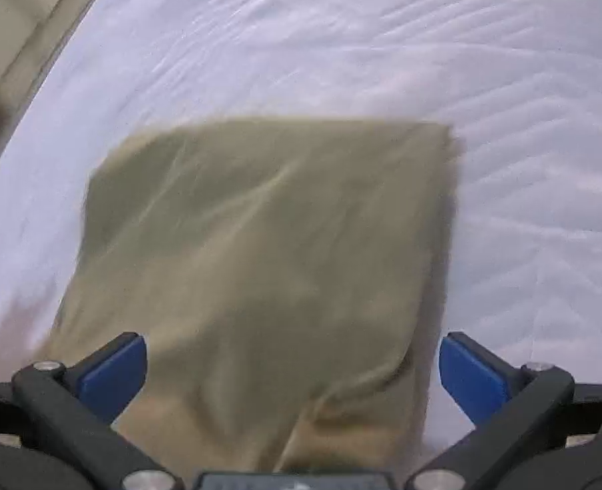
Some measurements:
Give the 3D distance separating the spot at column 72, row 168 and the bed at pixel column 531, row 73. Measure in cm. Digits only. 38.4
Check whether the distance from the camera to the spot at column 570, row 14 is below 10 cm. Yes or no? no
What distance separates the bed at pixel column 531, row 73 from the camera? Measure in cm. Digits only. 29.4
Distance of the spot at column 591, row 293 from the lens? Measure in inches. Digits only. 9.0
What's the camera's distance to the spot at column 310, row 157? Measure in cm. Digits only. 28.1
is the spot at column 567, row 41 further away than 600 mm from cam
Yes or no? no
